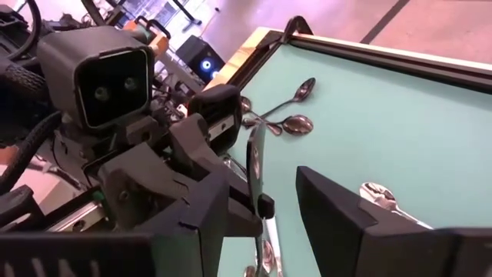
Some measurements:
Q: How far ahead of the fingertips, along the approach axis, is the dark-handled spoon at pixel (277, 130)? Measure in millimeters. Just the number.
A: 349
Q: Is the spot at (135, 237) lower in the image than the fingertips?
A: yes
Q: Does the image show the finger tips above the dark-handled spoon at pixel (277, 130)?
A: no
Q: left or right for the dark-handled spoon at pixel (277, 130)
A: right
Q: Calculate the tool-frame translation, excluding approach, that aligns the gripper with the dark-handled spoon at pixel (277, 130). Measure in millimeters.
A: right 50, then down 95
